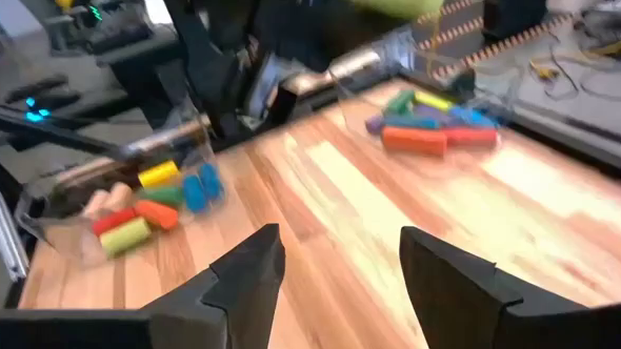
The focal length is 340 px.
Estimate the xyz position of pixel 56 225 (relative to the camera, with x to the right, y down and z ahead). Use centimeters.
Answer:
(-32.0, 6.4, 42.5)

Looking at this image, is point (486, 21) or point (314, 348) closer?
point (314, 348)

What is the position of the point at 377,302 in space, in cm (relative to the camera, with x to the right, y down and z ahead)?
(6.8, 13.0, 34.3)

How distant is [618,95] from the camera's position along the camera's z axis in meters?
2.085

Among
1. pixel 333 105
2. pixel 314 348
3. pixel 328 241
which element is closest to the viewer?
pixel 314 348

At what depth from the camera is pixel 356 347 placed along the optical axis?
312 millimetres

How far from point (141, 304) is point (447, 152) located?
458mm

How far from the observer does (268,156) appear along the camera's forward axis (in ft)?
1.969

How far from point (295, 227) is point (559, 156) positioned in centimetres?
36.5

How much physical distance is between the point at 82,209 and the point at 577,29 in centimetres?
374.4

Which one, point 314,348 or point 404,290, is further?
point 404,290

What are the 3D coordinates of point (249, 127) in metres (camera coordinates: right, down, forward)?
(-0.117, -0.090, 0.663)

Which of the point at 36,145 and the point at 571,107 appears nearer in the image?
the point at 36,145

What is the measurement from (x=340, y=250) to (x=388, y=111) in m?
0.276

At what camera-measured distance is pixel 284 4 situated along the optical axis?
7.23 inches

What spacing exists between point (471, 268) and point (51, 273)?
587 millimetres

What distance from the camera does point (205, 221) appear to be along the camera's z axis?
19.62 inches

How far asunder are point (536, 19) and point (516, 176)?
11.305 ft

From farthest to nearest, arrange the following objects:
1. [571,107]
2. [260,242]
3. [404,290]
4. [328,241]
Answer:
[571,107], [328,241], [404,290], [260,242]

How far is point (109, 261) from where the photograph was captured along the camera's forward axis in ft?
1.553

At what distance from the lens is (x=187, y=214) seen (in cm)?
51.6

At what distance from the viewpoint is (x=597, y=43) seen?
2636mm

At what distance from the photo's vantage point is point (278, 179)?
0.542 metres
